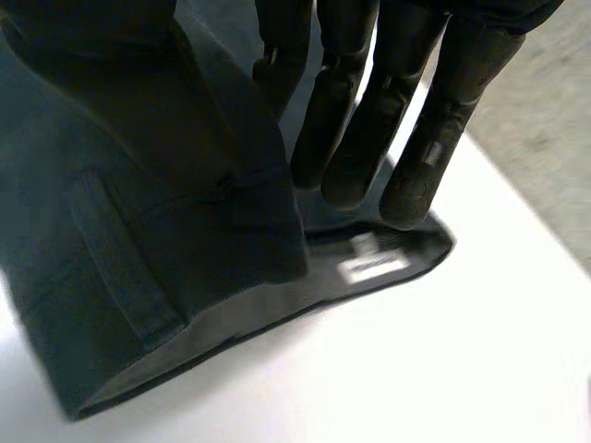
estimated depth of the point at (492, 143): 62.3 centimeters
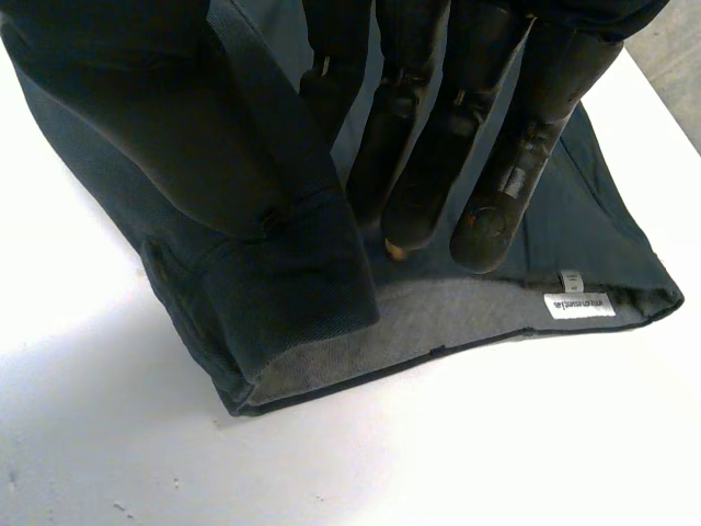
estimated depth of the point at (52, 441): 13.4 centimeters
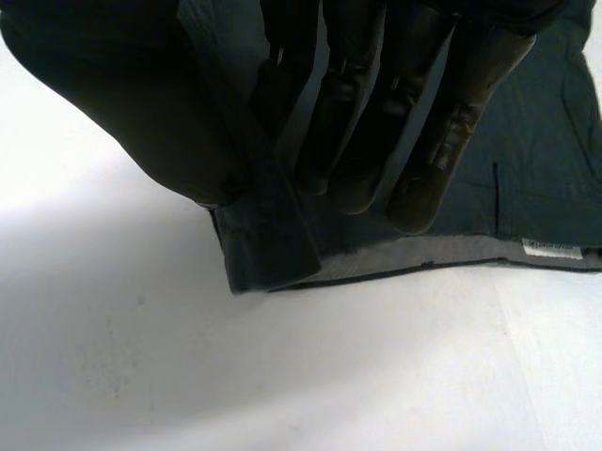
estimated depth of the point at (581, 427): 26.1 centimeters
